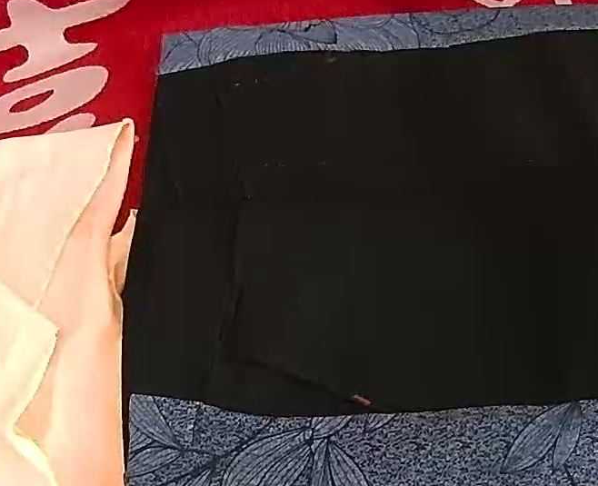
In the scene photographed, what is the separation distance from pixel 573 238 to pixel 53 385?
1.008ft

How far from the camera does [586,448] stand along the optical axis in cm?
24.8

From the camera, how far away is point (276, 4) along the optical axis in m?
0.452

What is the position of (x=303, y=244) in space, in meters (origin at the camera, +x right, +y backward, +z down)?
(0.003, -0.309, 0.001)

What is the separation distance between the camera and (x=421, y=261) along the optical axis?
0.966 feet

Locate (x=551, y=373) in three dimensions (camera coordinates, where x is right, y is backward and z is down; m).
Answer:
(0.127, -0.256, 0.061)

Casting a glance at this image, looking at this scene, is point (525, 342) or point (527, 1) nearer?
point (525, 342)

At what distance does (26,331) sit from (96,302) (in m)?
0.053

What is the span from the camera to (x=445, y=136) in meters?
0.335

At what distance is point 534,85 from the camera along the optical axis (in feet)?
1.134

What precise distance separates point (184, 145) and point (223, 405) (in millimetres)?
170

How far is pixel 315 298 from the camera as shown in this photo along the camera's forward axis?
293mm

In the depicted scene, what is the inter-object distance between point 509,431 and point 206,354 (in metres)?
0.161

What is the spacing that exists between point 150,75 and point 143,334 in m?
0.235

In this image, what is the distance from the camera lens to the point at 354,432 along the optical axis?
0.265 metres

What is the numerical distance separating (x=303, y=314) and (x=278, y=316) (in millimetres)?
13

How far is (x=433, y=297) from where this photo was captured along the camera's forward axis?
284 millimetres

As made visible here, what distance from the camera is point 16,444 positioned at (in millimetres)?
285

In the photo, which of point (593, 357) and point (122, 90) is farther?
point (122, 90)

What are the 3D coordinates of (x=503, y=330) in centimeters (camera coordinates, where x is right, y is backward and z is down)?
(10.3, -26.9, 4.1)

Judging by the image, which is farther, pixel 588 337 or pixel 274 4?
pixel 274 4
